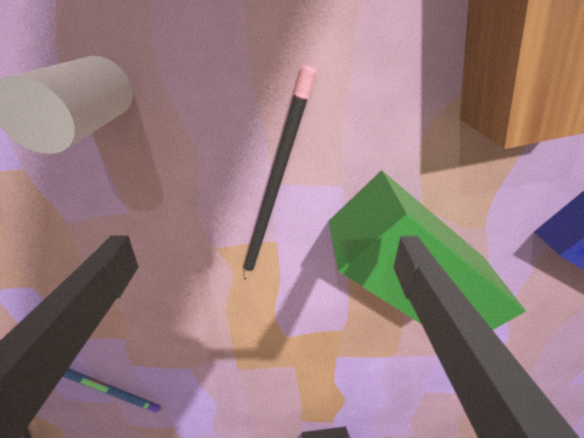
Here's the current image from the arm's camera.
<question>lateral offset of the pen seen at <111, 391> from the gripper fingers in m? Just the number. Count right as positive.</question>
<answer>-0.157</answer>
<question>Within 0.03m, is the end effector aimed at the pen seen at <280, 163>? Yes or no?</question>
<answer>yes</answer>
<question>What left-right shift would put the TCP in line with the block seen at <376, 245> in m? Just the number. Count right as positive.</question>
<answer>0.051</answer>
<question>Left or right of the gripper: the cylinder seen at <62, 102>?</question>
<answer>left</answer>
